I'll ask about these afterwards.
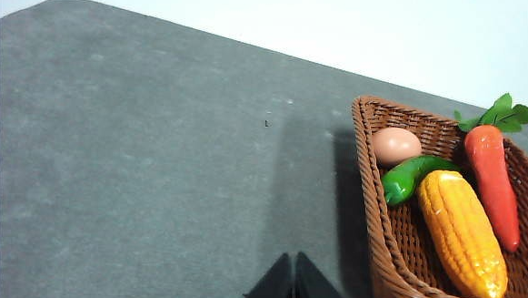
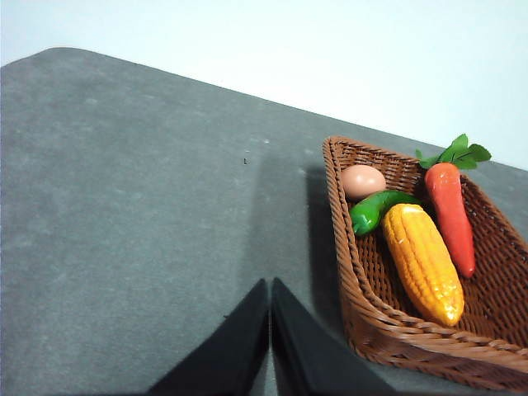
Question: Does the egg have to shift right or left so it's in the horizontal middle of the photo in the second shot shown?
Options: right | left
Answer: left

